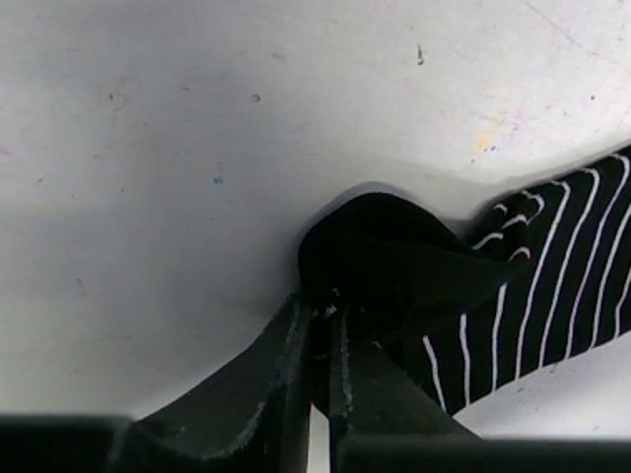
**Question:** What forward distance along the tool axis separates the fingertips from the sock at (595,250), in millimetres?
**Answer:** Still 36 mm.

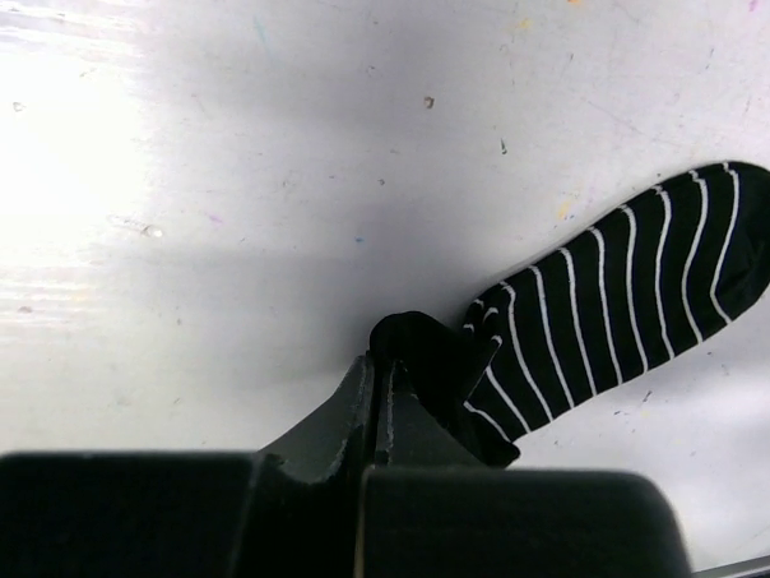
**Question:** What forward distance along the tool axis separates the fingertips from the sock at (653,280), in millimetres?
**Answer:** Still 43 mm.

